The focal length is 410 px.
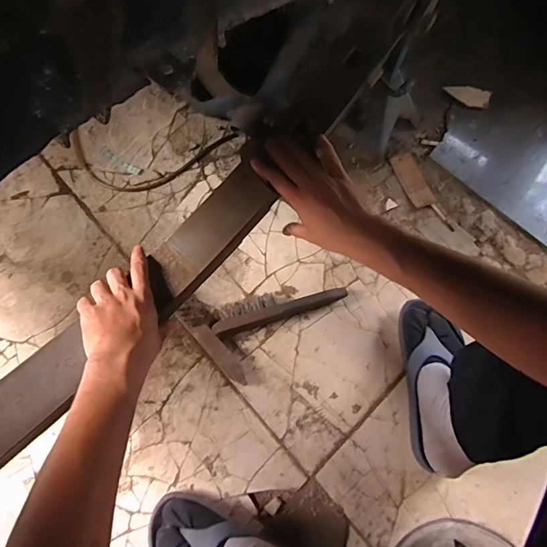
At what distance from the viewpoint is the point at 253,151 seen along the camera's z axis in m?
0.51

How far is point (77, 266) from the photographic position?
711 millimetres

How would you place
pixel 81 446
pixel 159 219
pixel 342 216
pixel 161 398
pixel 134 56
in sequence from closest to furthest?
1. pixel 134 56
2. pixel 81 446
3. pixel 342 216
4. pixel 161 398
5. pixel 159 219

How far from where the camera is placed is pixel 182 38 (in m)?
0.20

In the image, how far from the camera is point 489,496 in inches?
24.66

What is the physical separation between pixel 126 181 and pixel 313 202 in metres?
0.45

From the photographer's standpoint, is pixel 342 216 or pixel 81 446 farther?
pixel 342 216

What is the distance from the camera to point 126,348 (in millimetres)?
375

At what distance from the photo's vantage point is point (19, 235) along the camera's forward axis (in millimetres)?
720

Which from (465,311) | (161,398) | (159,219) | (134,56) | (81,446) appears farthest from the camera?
(159,219)

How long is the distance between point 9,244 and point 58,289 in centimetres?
13.7

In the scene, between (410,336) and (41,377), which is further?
(410,336)

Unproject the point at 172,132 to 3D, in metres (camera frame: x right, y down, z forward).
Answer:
(-0.208, -0.290, 0.804)

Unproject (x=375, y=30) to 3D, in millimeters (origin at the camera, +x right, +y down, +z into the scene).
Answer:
(123, -296, 475)

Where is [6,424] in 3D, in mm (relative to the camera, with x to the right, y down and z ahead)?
(-247, 137, 384)

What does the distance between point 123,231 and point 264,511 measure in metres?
0.50

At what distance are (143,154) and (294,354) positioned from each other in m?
0.48

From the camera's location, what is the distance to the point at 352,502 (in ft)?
2.06

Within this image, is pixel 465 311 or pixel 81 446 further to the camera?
pixel 465 311

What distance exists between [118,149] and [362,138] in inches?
19.20

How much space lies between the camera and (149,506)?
61.5cm

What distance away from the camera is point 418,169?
829 mm

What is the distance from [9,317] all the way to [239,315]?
15.09 inches
